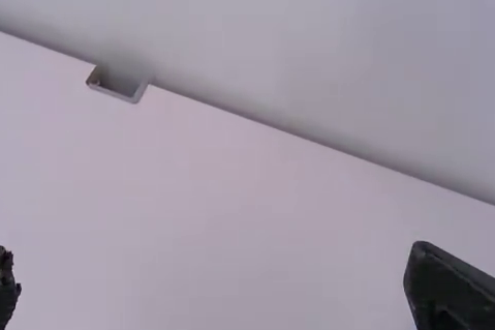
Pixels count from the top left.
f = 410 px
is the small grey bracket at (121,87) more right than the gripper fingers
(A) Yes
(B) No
B
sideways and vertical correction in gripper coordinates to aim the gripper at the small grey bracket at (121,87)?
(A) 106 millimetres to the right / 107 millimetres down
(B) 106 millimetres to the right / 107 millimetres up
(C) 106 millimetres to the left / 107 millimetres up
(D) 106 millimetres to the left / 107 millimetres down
D
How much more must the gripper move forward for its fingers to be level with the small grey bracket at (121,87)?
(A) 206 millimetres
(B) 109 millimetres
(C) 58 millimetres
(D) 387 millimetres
D
